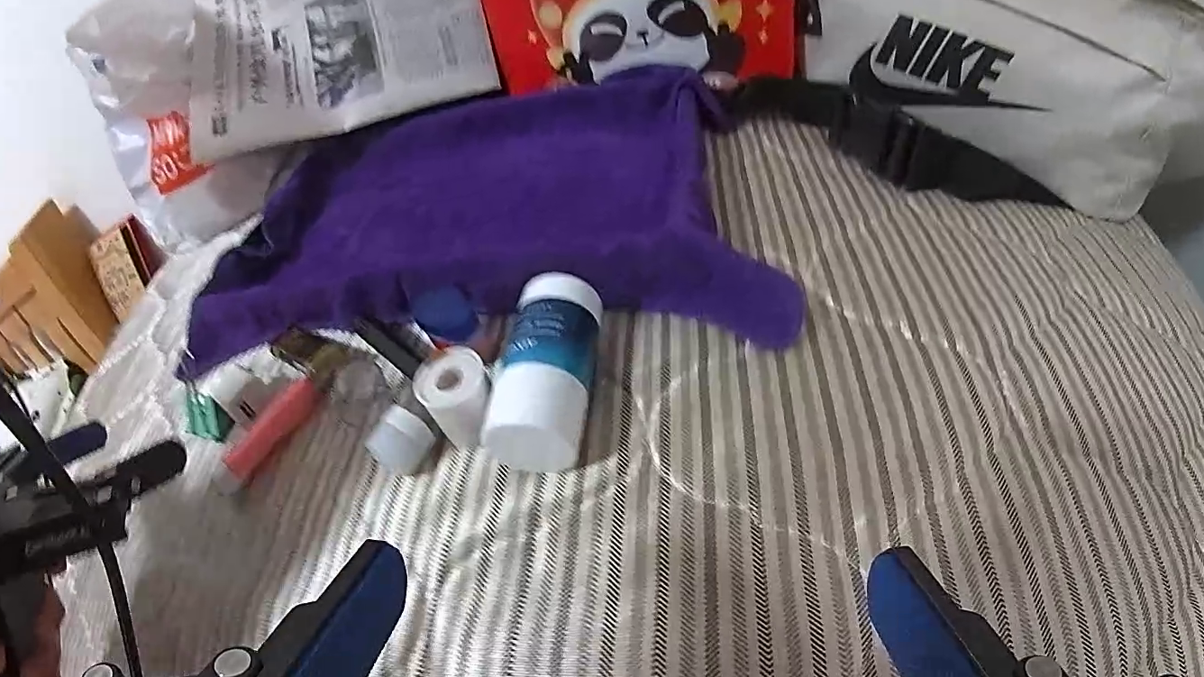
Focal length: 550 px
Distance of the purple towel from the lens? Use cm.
roughly 33.5 cm
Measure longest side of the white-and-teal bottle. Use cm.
roughly 8.2 cm
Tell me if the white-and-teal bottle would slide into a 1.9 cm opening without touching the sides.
no
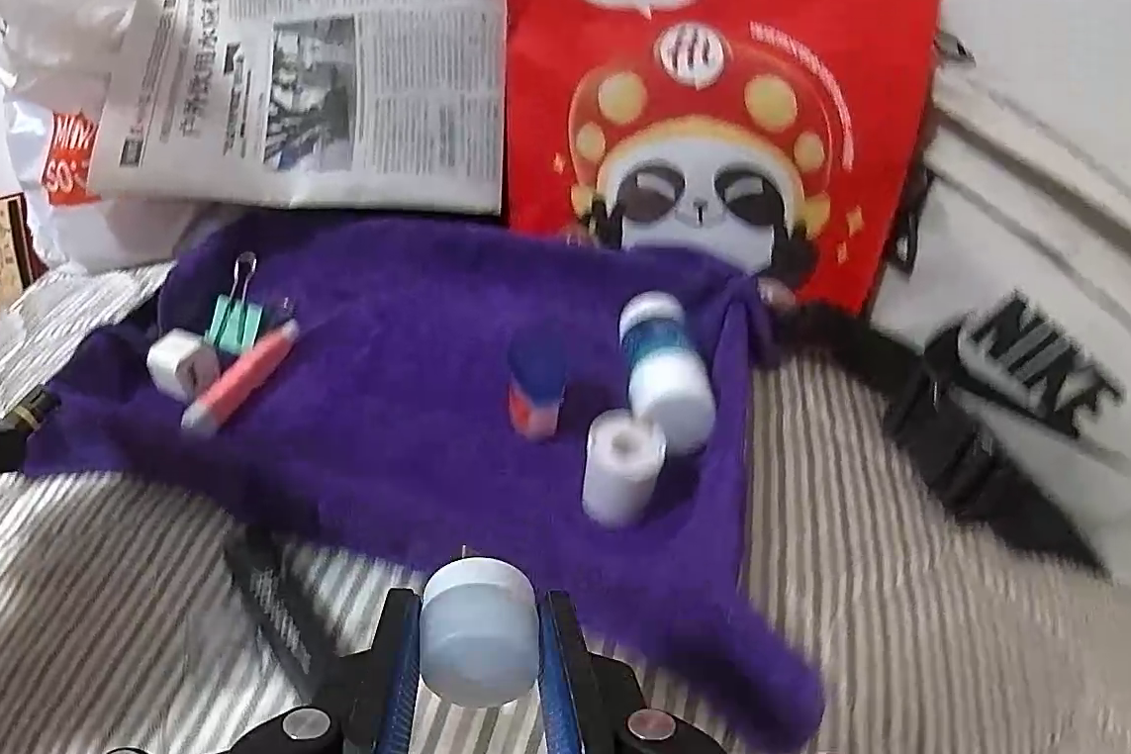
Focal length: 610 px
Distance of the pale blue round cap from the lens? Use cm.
roughly 10.1 cm
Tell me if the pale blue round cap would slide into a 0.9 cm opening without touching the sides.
no
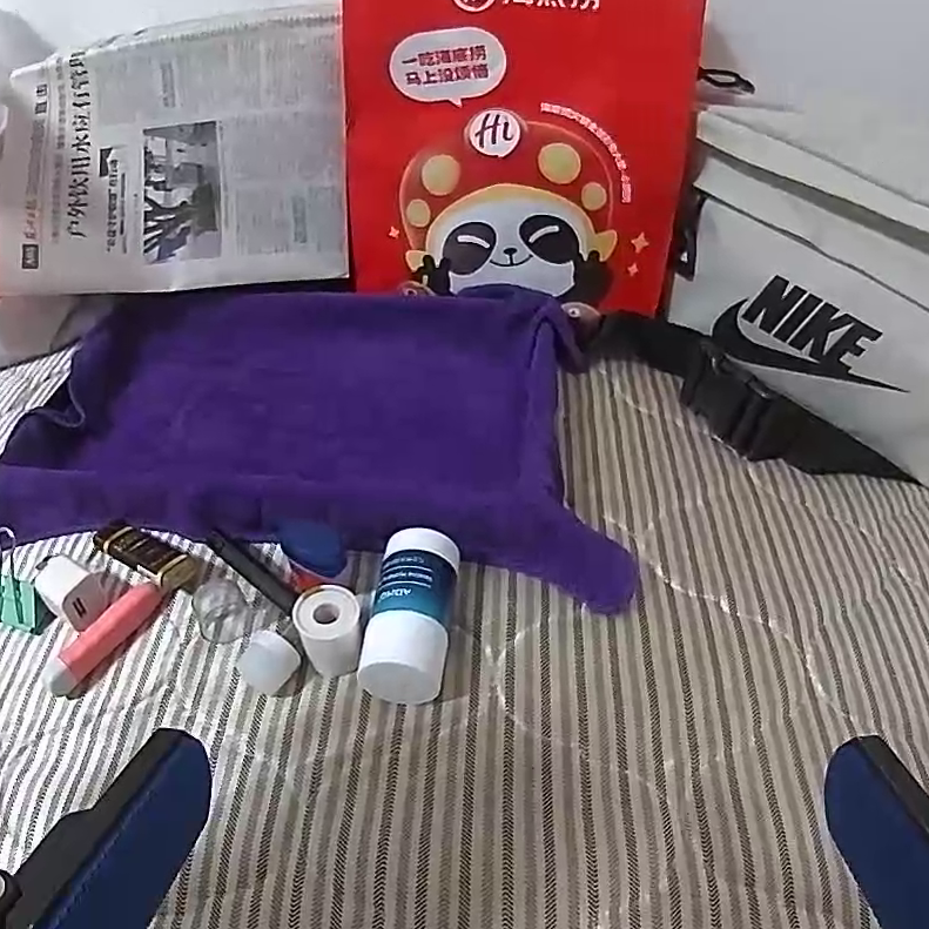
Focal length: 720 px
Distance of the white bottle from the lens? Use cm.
roughly 29.8 cm
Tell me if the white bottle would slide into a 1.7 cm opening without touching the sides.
no
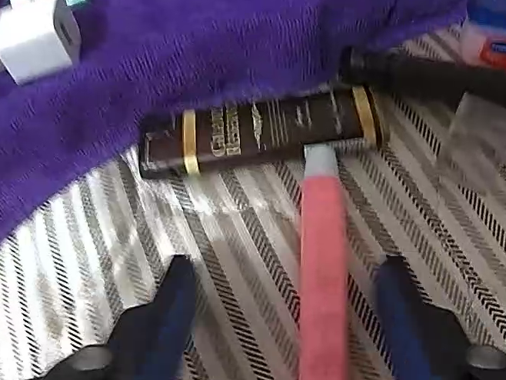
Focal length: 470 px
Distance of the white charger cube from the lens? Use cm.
roughly 16.2 cm
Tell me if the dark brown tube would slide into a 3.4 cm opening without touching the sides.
yes
